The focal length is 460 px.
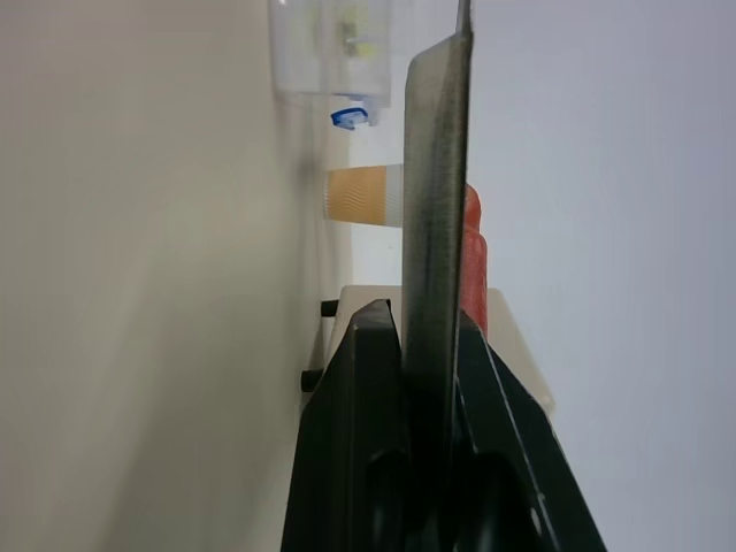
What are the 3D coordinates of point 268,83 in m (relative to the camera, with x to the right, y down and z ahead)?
(-0.039, -0.077, 0.178)

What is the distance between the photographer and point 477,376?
69 millimetres

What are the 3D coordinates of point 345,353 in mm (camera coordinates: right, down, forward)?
(-4, 12, 74)

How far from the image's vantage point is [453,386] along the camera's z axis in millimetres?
61

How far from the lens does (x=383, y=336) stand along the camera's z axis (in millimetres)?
76

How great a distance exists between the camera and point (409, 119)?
0.209ft

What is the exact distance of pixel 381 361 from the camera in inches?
2.76

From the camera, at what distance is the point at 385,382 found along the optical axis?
0.066m

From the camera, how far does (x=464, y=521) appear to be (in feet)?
0.200

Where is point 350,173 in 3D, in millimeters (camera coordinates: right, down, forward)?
(-11, -65, 282)

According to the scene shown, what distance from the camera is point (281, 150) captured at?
0.193 meters

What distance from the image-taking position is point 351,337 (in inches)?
3.03
